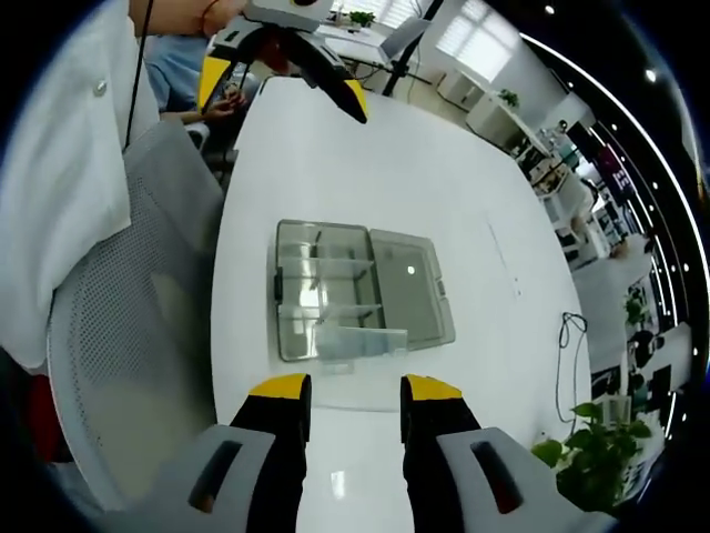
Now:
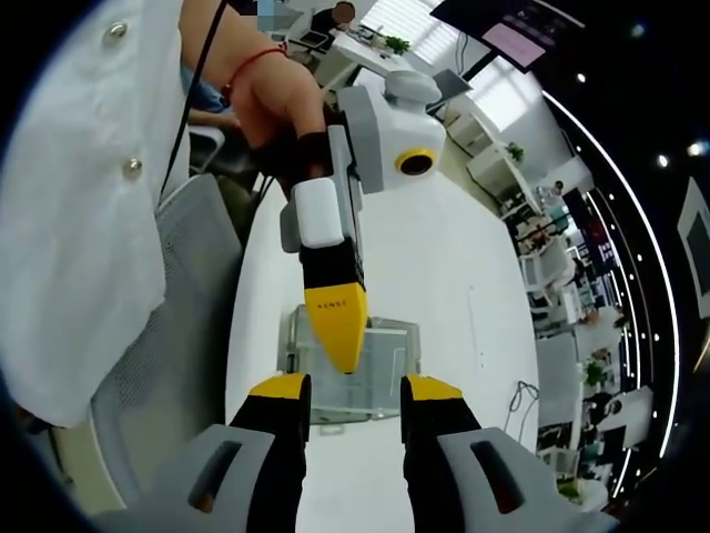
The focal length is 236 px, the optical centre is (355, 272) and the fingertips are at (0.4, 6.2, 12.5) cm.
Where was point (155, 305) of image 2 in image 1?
[120, 225]
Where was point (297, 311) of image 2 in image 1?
[279, 225]
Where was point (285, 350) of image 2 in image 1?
[272, 275]
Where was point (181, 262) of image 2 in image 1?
[151, 194]
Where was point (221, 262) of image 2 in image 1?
[199, 206]
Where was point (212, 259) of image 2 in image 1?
[187, 198]
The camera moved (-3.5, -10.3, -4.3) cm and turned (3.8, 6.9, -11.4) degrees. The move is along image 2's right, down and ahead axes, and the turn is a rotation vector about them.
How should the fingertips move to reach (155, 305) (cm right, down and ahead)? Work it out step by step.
In image 1: (120, 225)
Lens distortion: too large to triangulate
Estimated depth ≈ 14.6 cm
Right of the camera ≈ -17.1 cm
Down from the camera ≈ 2.9 cm
Offset = (right, down, depth) - fingertips = (-17.1, 2.9, 14.6) - (0.4, 6.2, 12.5) = (-17.5, -3.3, 2.1) cm
Is that point where the fingertips would close? no
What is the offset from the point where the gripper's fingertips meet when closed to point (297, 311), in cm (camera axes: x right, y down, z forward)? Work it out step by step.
In image 1: (279, 225)
Lens distortion: small
Corrected for the turn = (279, 225) rotated by (-3.8, -6.9, 11.4) degrees = (257, 222)
Shift in y = 222 - 311 = -89 px
Pixels from centre = 222 - 272 = -50 px
Depth = (focal length · move down - pixels from centre · move ahead) / shift = (236 · (-10.3) - (-50) · (-4.3)) / (-89) = (-2430.8 - 215) / (-89) = -2645.8 / (-89) = 29.7 cm
Right of the camera ≈ -7.5 cm
Down from the camera ≈ 5.1 cm
Offset = (right, down, depth) - fingertips = (-7.5, 5.1, 29.7) - (0.4, 6.2, 12.5) = (-7.9, -1.1, 17.2) cm
Is that point where the fingertips would close? no
